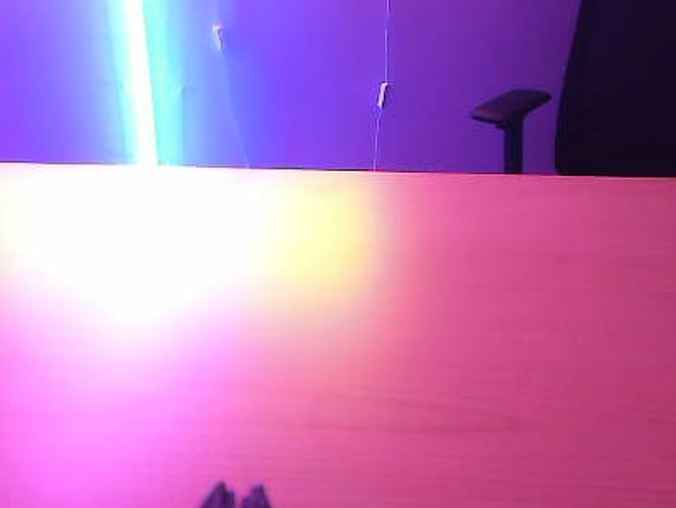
From this vantage point, how far off is the surface at (151, 405)?
[1] 0.20m [2] 0.40m

2

What's the depth to the surface at (153, 244)?
[1] 0.58m [2] 0.84m

1

Identify whichever of the surface at (48, 283) and the surface at (460, 48) lies farther from the camera.
[1] the surface at (460, 48) [2] the surface at (48, 283)

1

